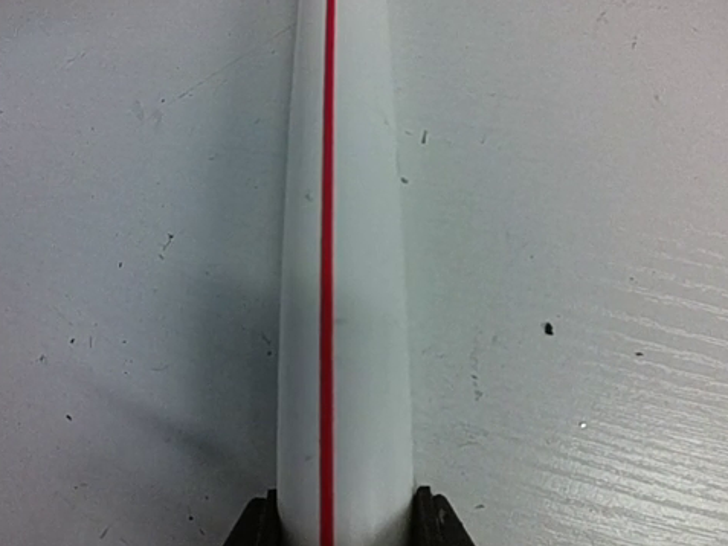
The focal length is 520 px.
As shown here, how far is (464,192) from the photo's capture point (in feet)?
0.390

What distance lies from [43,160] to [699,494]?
21.5 cm

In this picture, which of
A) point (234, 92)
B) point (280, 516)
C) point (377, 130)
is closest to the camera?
point (280, 516)

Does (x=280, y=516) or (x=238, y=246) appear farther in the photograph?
(x=238, y=246)

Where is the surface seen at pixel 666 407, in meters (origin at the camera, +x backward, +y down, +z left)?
(-0.093, 0.028, -0.062)

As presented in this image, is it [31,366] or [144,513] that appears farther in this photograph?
[31,366]

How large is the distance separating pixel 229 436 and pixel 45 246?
0.091 meters

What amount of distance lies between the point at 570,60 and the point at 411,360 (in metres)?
0.090

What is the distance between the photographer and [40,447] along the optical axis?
0.121 meters

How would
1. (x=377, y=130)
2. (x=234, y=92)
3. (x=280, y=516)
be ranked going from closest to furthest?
(x=280, y=516) < (x=377, y=130) < (x=234, y=92)

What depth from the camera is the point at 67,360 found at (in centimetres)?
12.8

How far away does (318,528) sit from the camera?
0.290 feet

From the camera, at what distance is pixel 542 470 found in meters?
0.095

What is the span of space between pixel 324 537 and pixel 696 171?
0.381 ft

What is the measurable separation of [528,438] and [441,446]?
0.018m

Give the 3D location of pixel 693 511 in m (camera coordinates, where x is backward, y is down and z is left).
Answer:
(-0.084, 0.049, -0.067)

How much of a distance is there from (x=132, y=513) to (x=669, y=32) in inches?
7.62

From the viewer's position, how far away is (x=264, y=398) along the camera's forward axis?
0.113m

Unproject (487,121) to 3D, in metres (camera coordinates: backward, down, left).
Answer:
(-0.124, -0.038, -0.031)

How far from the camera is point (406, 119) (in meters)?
0.129

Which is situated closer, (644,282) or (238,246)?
(644,282)

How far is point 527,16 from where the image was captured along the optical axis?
0.437ft

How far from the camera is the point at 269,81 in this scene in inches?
5.69
